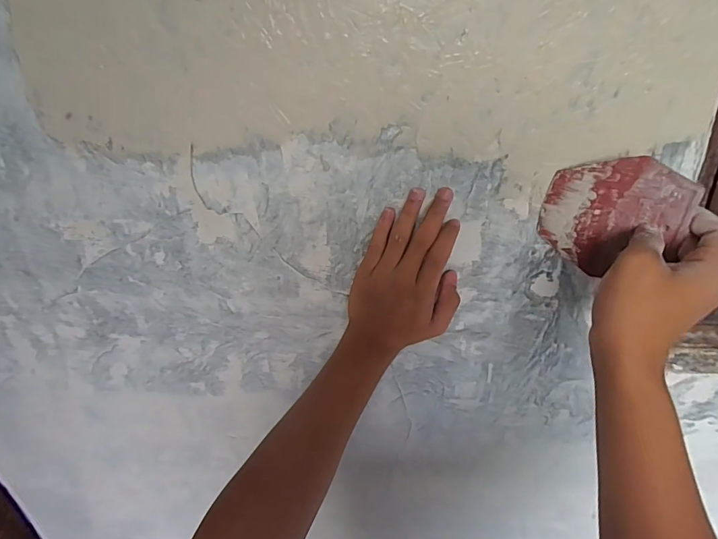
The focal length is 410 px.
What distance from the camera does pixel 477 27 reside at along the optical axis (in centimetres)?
30.1

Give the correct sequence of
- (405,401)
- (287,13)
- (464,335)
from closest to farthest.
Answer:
(287,13) → (464,335) → (405,401)

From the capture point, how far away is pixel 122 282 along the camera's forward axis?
1.507ft

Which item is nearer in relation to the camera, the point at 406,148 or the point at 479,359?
the point at 406,148

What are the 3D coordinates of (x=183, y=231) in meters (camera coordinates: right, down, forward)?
(-0.177, -0.038, 0.417)

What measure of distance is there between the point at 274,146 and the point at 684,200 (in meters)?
0.327

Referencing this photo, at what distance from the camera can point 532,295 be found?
40.1 centimetres

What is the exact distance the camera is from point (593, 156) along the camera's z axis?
0.334 metres

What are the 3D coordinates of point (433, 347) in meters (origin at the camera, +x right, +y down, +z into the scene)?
(0.080, 0.083, 0.448)

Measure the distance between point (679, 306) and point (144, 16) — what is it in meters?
0.446

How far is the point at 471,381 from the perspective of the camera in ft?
1.511

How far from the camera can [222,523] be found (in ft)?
0.944

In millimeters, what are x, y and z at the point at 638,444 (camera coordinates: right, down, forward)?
(178, 111, 265)

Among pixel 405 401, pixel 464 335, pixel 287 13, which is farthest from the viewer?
pixel 405 401

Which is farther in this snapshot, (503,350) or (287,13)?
(503,350)

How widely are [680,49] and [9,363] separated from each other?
784 mm

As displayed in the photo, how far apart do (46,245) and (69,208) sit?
0.066 meters

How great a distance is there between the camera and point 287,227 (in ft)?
1.316

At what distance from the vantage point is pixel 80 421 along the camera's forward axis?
0.574m

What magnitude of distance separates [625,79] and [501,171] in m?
0.109

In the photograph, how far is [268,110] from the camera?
1.148 ft

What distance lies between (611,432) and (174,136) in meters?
0.419

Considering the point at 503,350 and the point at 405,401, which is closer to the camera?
the point at 503,350
